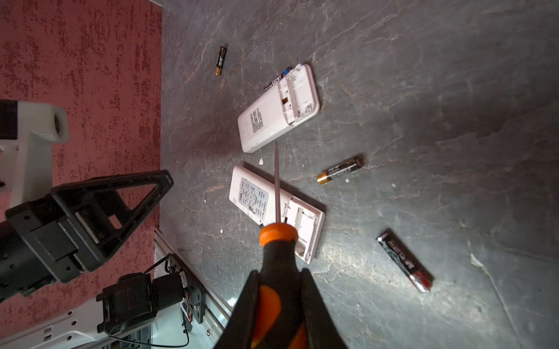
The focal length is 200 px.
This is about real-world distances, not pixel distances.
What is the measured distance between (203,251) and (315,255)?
0.948ft

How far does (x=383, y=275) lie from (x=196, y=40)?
1.650 feet

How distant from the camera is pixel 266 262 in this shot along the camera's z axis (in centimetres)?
8.6

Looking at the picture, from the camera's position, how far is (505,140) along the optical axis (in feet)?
0.374

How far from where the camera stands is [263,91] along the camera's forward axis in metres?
0.270

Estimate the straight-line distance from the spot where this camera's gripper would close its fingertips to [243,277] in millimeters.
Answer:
241

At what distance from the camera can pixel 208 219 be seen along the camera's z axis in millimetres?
393

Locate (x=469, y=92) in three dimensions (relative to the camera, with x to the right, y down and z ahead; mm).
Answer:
(123, -46, 125)

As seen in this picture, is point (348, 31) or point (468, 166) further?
point (348, 31)

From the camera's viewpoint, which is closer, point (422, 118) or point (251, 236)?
point (422, 118)

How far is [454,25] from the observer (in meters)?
0.129

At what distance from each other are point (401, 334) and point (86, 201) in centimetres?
26.7

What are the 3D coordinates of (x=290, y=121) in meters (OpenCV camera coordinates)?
(0.016, -0.050, 0.215)

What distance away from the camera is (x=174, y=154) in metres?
0.536

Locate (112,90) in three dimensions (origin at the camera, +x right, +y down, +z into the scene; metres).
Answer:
(-0.495, -0.223, 0.592)

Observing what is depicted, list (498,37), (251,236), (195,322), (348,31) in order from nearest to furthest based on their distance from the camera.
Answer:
1. (498,37)
2. (348,31)
3. (251,236)
4. (195,322)

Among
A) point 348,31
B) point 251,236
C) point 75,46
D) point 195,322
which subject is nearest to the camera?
point 348,31

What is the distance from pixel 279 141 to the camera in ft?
0.814

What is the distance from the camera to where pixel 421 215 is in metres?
0.144

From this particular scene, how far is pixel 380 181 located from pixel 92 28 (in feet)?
2.684

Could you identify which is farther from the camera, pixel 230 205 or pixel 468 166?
pixel 230 205

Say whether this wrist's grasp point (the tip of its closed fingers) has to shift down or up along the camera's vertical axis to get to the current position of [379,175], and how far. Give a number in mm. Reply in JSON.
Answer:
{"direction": "up", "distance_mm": 46}

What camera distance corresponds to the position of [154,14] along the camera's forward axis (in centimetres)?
65.5

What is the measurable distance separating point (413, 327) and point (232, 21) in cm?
42.1

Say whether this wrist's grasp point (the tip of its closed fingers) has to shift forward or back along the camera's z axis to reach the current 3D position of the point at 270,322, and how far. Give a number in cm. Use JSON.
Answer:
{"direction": "back", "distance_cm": 2.8}

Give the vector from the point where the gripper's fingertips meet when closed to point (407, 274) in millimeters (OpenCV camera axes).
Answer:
(97, 22, 49)

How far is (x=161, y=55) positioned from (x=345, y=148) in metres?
0.762
